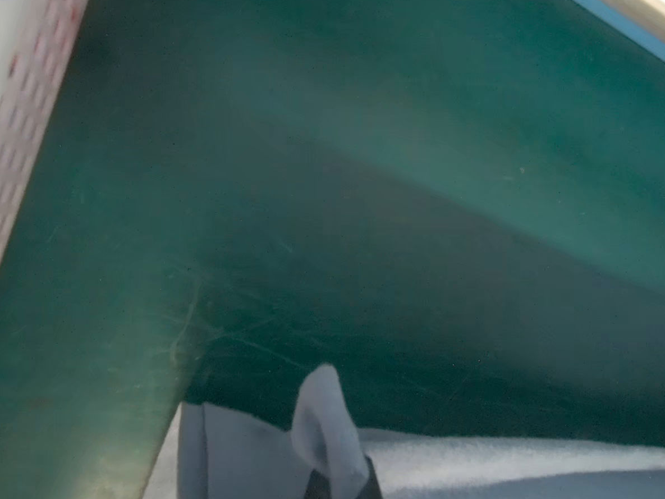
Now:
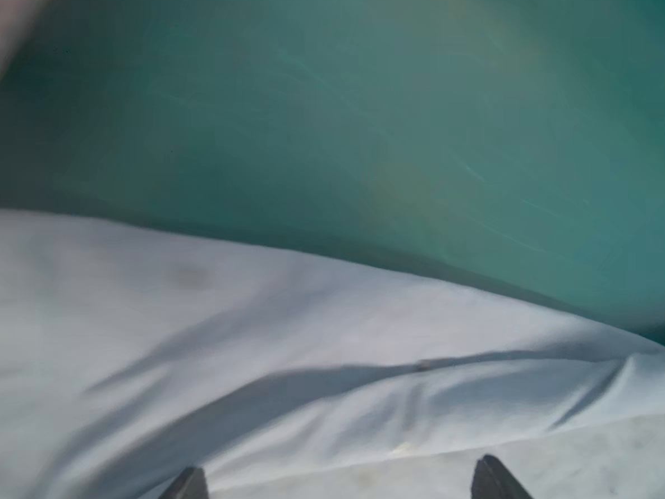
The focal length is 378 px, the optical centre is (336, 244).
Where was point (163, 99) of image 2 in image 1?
[107, 420]
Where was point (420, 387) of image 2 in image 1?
out of view
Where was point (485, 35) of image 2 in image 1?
[439, 248]
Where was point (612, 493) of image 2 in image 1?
out of view
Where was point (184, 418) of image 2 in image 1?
out of view
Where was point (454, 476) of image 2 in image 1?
out of view
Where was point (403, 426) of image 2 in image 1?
out of view
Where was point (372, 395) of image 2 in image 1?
out of view
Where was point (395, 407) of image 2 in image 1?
out of view
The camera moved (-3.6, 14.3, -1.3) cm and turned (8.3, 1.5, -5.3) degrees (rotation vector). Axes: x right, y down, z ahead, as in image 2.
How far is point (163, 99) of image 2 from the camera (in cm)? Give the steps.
Match in image 1: (107, 420)
Lens distortion: small, but non-square pixels can throw off triangulation
Depth ~ 16.4 cm
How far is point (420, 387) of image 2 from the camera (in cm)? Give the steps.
Match in image 1: out of view, so can't triangulate
Depth ~ 18.5 cm
